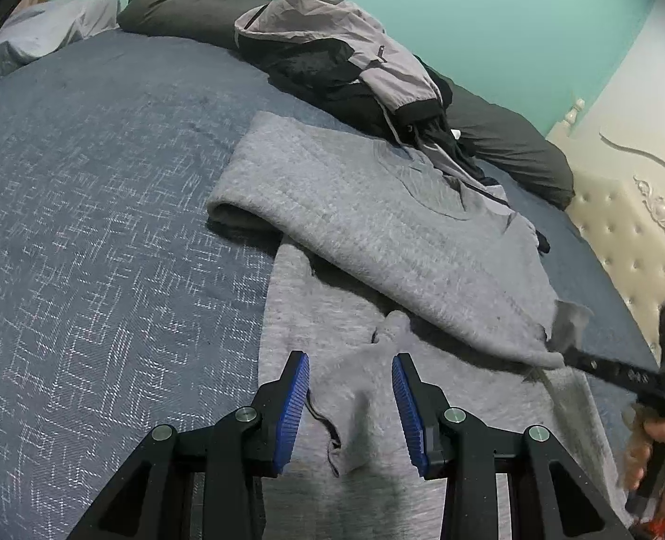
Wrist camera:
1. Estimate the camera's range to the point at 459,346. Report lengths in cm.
21.2 cm
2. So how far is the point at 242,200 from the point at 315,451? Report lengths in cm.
14.7 cm
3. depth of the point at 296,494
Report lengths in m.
0.104 m
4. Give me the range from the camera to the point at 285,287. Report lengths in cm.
16.8 cm
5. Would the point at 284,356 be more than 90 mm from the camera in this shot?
yes
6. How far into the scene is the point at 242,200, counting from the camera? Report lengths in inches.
6.7 in
